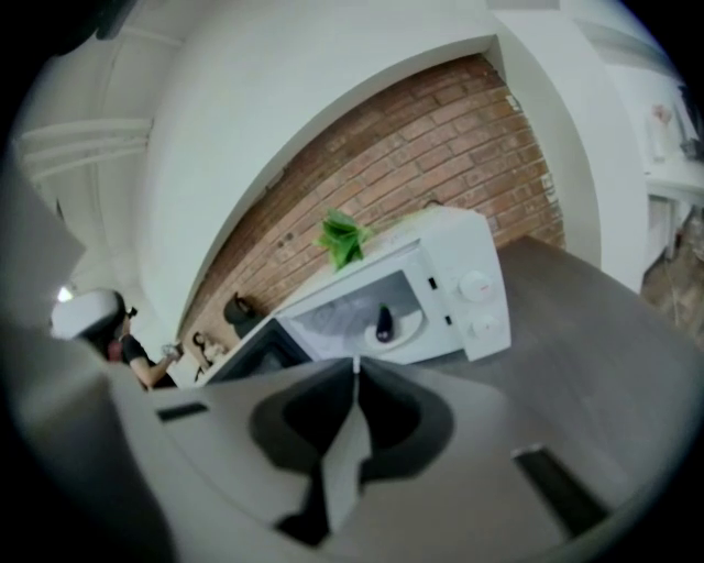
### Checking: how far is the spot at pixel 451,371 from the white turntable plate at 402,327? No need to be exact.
145 mm

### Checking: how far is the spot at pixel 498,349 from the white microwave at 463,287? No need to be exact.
162 mm

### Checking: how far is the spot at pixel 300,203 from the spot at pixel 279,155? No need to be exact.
204 mm

